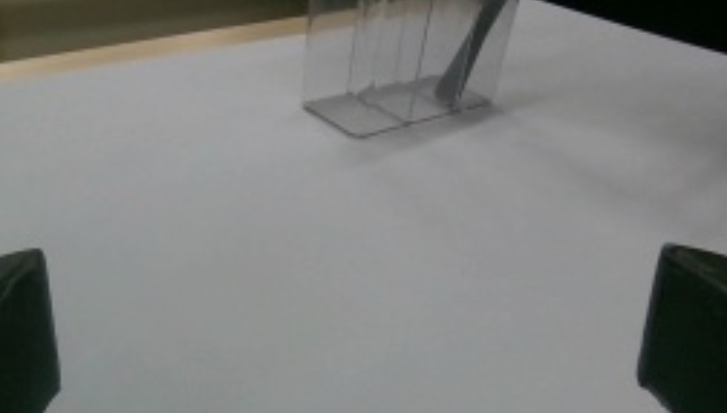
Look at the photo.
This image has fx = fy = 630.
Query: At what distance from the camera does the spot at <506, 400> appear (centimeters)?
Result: Approx. 21.7 centimeters
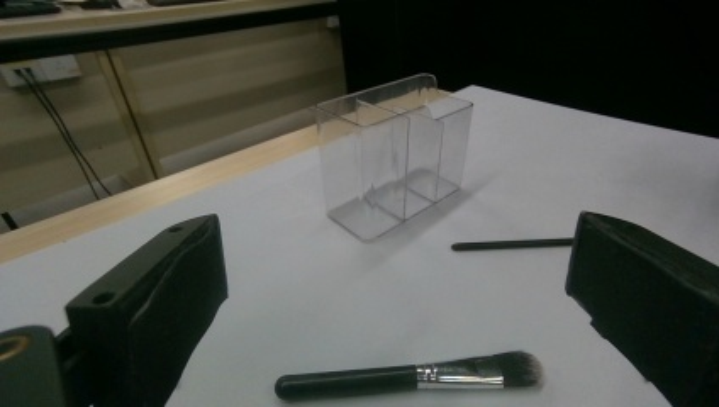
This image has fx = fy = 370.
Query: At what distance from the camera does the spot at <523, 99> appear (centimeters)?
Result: Approx. 56.6 centimeters
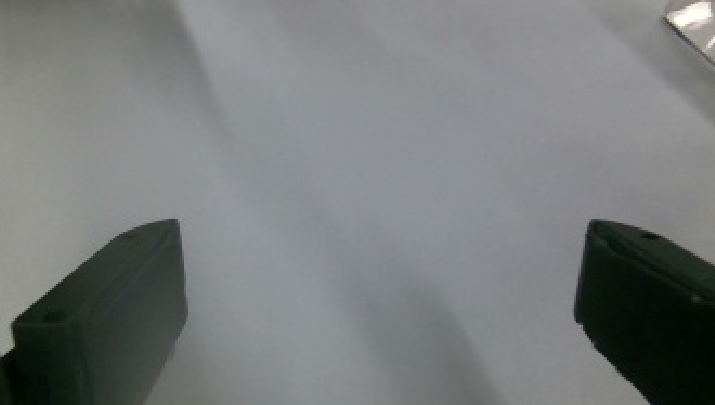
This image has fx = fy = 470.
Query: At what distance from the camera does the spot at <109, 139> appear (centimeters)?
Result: Approx. 21.0 centimeters
